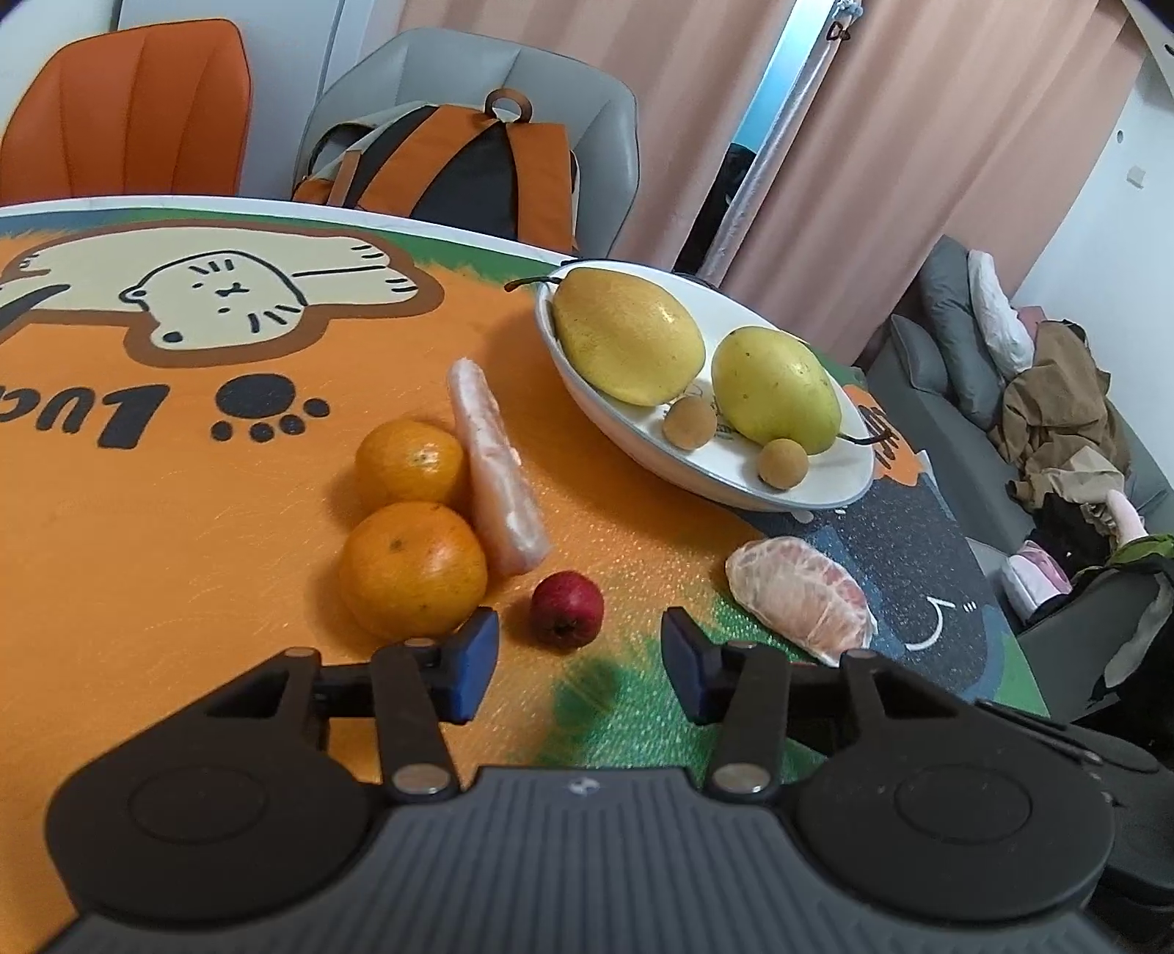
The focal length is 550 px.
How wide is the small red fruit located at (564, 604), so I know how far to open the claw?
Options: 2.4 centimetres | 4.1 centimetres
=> 2.4 centimetres
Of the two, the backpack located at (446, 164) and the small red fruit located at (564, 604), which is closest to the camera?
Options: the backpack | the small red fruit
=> the small red fruit
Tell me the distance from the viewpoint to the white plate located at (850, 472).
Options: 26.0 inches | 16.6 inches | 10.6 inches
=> 10.6 inches
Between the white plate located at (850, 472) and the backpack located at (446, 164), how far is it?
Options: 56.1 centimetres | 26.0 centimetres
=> 56.1 centimetres
